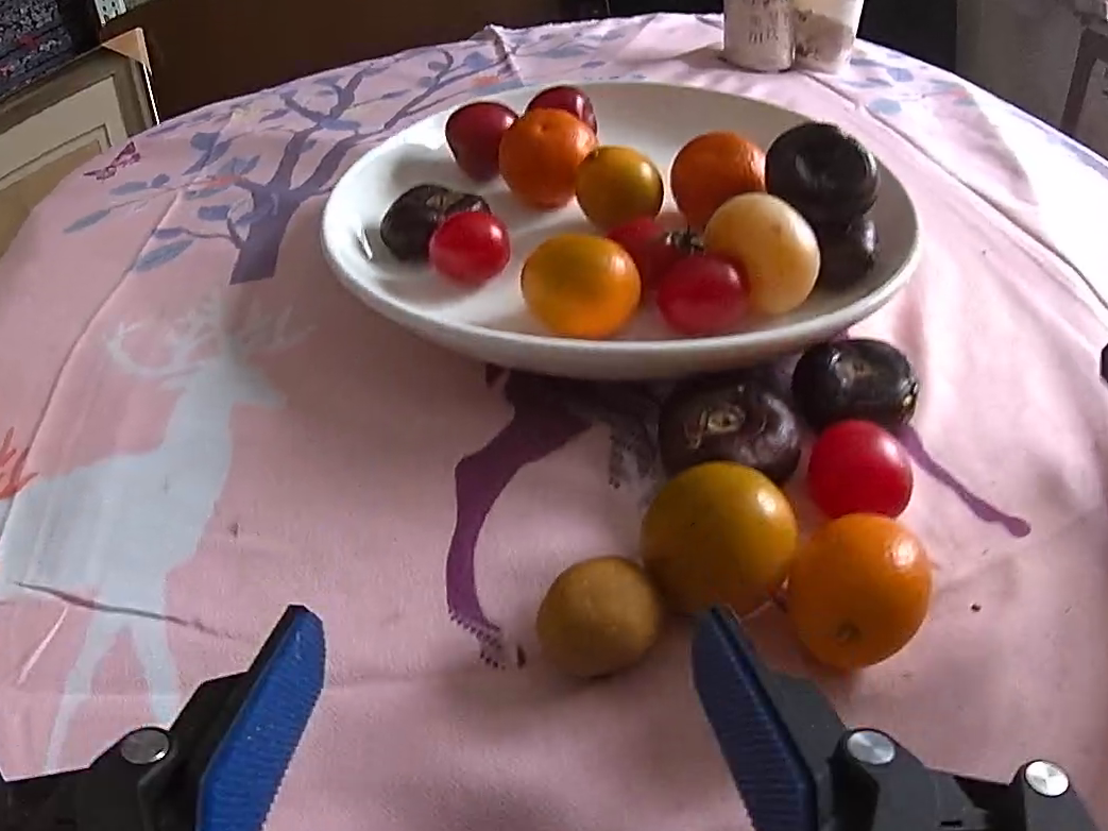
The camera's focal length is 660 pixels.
Question: Can I get the width of the small tan round fruit at (601, 614)? A rough figure will do.
Answer: 3 centimetres.

Question: Which is further off, the white plate or the small tan round fruit at (601, 614)?
Answer: The white plate.

Question: What's the depth of the red tomato at (862, 470) in this frame? A rough figure will do.
Answer: 16 centimetres.

